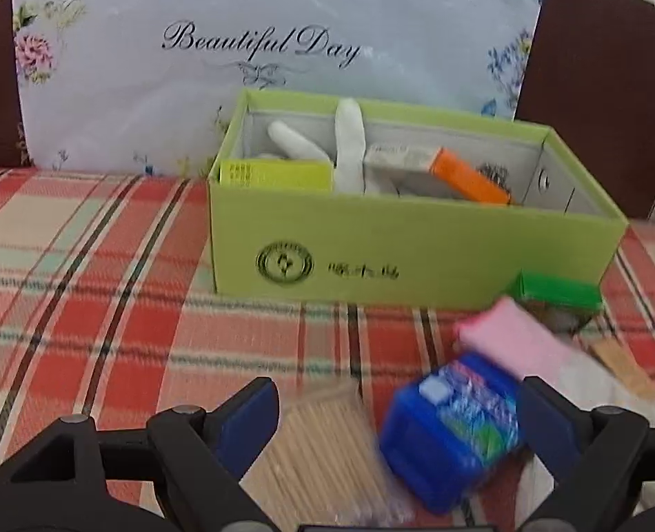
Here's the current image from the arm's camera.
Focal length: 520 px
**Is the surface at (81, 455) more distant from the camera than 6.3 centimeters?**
Yes.

